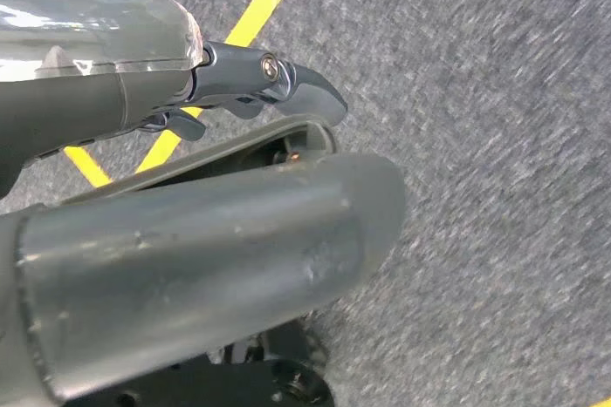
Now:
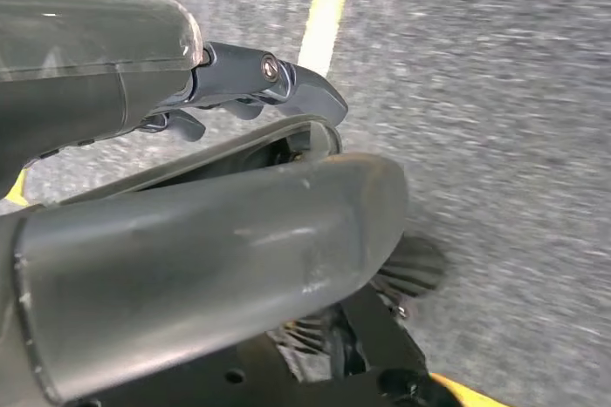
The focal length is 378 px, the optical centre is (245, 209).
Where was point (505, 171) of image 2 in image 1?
[462, 197]
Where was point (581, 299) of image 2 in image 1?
[500, 320]
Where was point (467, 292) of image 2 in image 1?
[407, 299]
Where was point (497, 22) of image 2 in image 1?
[484, 59]
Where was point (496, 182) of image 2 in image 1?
[452, 205]
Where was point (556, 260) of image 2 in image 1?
[487, 283]
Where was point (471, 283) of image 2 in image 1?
[412, 292]
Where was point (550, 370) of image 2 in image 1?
[461, 377]
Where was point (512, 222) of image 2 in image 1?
[459, 244]
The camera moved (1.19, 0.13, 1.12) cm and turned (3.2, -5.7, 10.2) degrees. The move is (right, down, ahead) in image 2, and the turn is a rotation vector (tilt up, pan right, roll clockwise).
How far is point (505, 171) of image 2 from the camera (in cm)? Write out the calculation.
Match in image 1: (462, 197)
Lens distortion: small
Corrected for the turn = (462, 197) rotated by (-3.2, 5.7, -10.2) degrees = (510, 174)
Disparity in x = 510 − 505 = 5 px, too small to triangulate
Depth by eye ≈ 36.1 cm
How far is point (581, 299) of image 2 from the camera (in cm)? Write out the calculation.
Match in image 1: (500, 320)
Lens distortion: small
Corrected for the turn = (500, 320) rotated by (-3.2, 5.7, -10.2) degrees = (583, 298)
Disparity in x = 583 − 581 = 2 px, too small to triangulate
Depth by eye ≈ 35.4 cm
